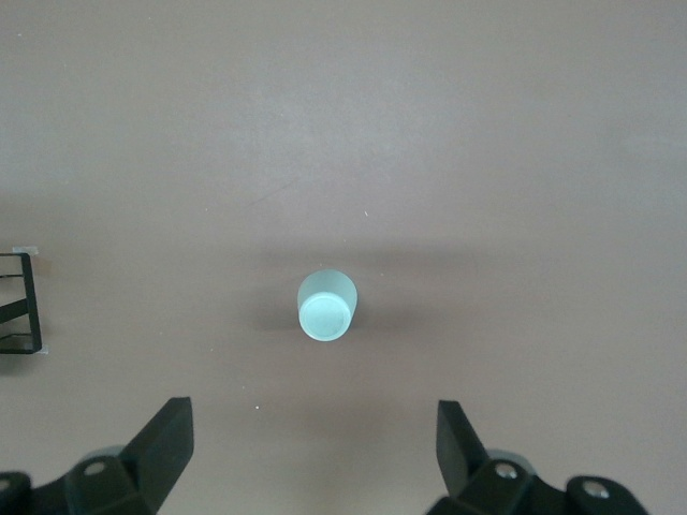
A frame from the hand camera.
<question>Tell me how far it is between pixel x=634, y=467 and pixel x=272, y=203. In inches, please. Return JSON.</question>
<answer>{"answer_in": 24.5}</answer>
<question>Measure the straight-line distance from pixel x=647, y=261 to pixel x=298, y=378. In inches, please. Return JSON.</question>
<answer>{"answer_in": 18.9}</answer>
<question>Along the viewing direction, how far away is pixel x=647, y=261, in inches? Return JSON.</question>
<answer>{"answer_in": 20.9}</answer>
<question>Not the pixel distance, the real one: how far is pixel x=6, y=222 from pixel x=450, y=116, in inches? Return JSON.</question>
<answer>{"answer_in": 22.2}</answer>
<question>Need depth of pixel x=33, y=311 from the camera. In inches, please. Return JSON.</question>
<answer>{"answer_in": 20.9}</answer>
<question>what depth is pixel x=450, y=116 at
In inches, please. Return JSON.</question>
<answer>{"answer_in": 19.6}</answer>
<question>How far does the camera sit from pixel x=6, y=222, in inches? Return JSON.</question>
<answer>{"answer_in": 20.2}</answer>
